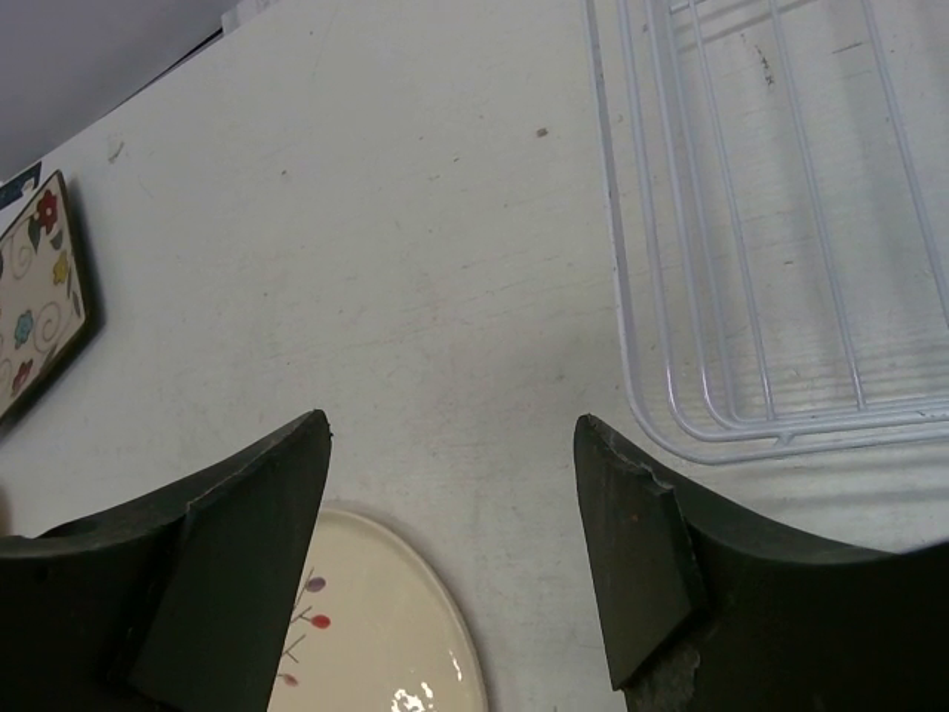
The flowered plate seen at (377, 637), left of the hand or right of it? Looks like left.
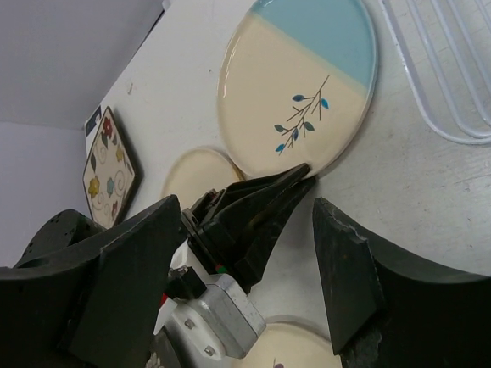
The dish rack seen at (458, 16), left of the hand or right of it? Looks like right.
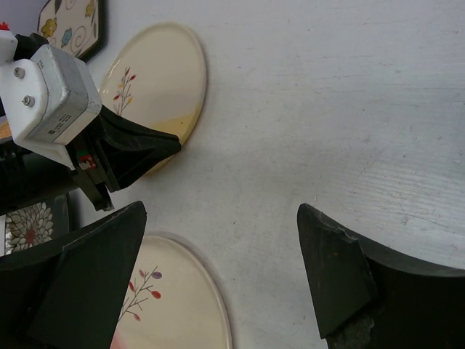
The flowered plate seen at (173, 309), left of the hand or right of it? Looks like left.
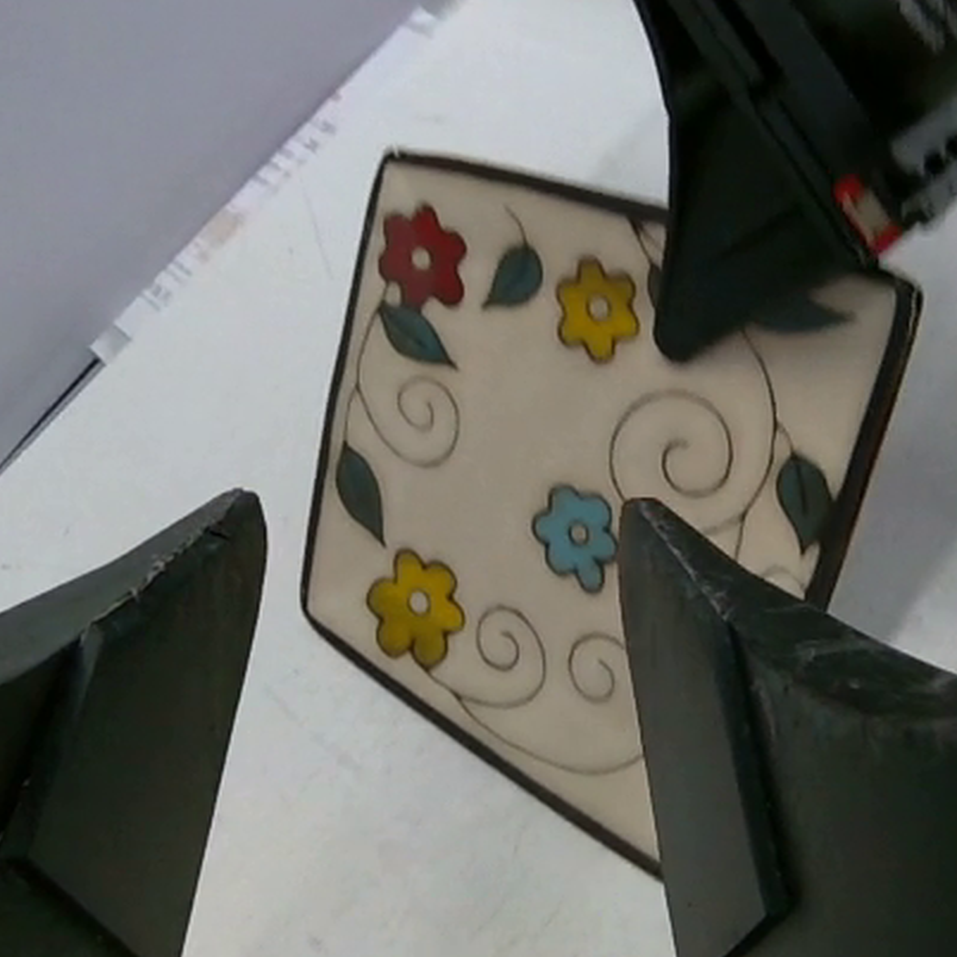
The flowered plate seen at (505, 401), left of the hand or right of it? Looks like right.
